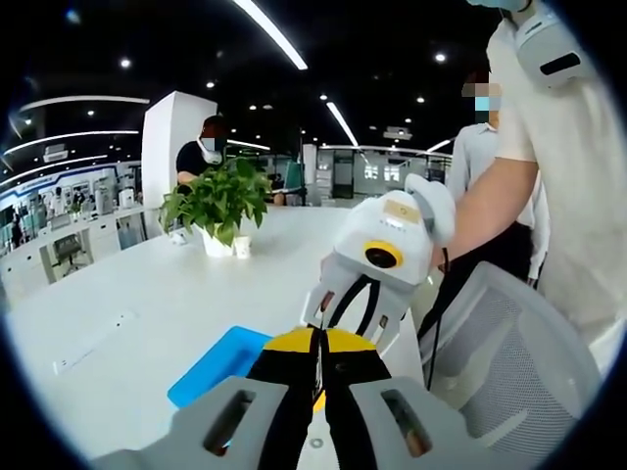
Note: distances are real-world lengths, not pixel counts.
the spot at 449,335 / the spot at 432,167 distance: 548.7 centimeters
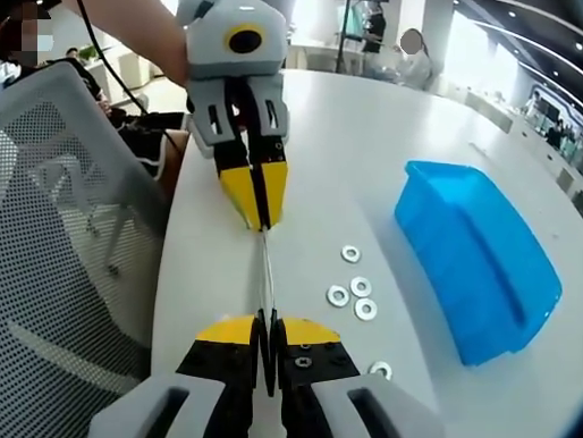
the spot at 231,102 / the spot at 102,86 distance: 321.7 centimeters
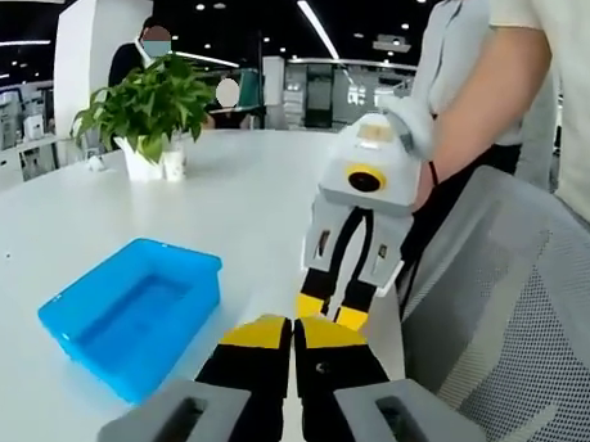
the spot at 148,204 / the spot at 253,251 distance: 28.9 centimeters
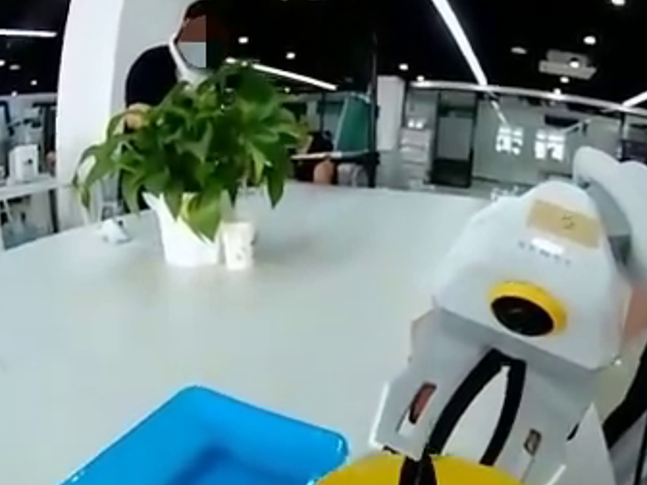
the spot at 103,74 / the spot at 101,374 distance: 296.1 centimeters
